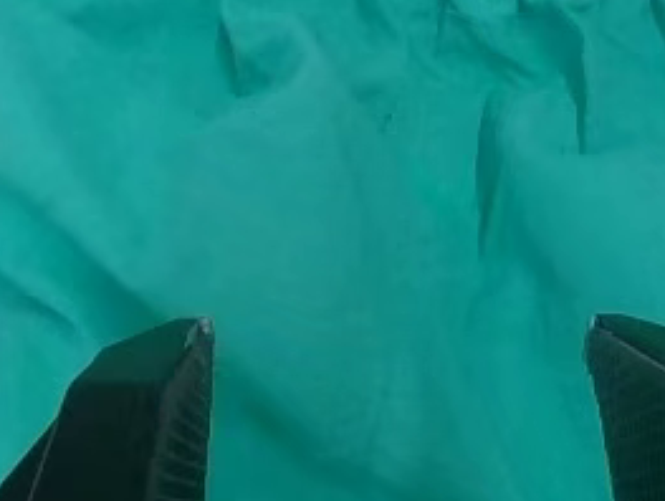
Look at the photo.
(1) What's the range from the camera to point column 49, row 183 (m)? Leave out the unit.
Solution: 0.180
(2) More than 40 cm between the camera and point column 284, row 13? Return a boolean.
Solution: false
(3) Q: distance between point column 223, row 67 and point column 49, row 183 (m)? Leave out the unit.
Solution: 0.052
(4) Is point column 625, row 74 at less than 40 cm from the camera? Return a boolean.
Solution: true
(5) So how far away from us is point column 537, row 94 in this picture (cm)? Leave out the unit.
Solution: 21.5
